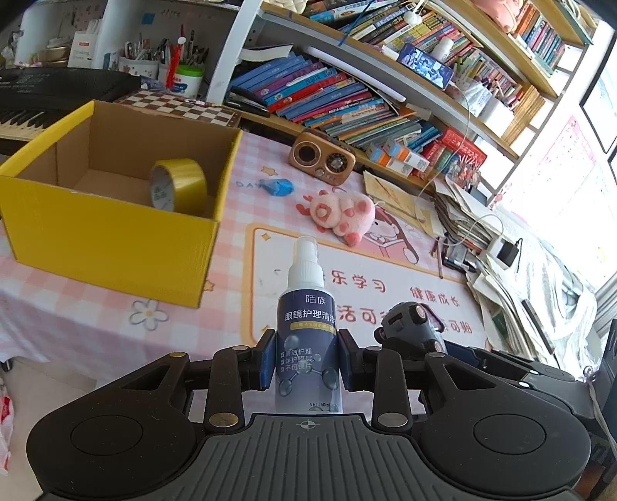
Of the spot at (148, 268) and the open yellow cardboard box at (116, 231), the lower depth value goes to the open yellow cardboard box at (116, 231).
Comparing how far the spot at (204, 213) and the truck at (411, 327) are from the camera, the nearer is the truck at (411, 327).
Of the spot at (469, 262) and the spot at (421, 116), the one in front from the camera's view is the spot at (469, 262).
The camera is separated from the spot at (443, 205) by 791 millimetres.
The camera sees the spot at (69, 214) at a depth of 176 millimetres.
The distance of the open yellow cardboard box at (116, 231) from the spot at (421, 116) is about 921 millimetres.
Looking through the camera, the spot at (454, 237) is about 728 millimetres away.
